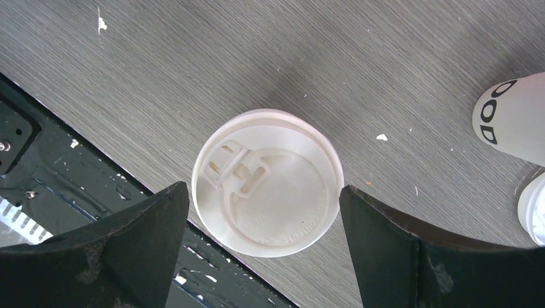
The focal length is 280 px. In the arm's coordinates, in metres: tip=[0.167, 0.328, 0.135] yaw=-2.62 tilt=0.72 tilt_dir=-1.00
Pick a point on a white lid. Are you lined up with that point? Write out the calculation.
White lid: at (267, 179)
Going straight down, the gripper lands at: (264, 188)
Offset right in the picture ≈ 0.002 m
Offset up in the picture ≈ 0.005 m
Picture right, in the arm's axes = (cos(yaw), sin(yaw)) = (cos(-2.62), sin(-2.62)) = (-0.867, -0.498)
Picture up, in the arm's axes = (-sin(yaw), cos(yaw)) = (0.498, -0.867)
Move = offset right × picture right + offset up × picture up = 0.002 × (-0.867, -0.498) + 0.005 × (0.498, -0.867) = (0.001, -0.005) m
Target = tip + move = (0.167, 0.328) + (0.001, -0.005) = (0.168, 0.323) m
Distance to move = √(0.001² + (-0.005)²) = 0.005 m
Lined up (within 0.02 m)? 0.005 < 0.02, so yes
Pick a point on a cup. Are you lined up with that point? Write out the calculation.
Cup: at (509, 107)
Going straight down, the gripper lands at: (264, 188)
Offset right in the picture ≈ 0.183 m
Offset up in the picture ≈ 0.047 m
Picture right, in the arm's axes = (cos(yaw), sin(yaw)) = (cos(-2.62), sin(-2.62)) = (-0.867, -0.498)
Picture up, in the arm's axes = (-sin(yaw), cos(yaw)) = (0.498, -0.867)
Move = offset right × picture right + offset up × picture up = 0.183 × (-0.867, -0.498) + 0.047 × (0.498, -0.867) = (-0.135, -0.132) m
Target = tip + move = (0.167, 0.328) + (-0.135, -0.132) = (0.032, 0.196) m
Distance to move = √((-0.135)² + (-0.132)²) = 0.189 m
Lined up (within 0.02 m)? 0.189 ≥ 0.02, so no
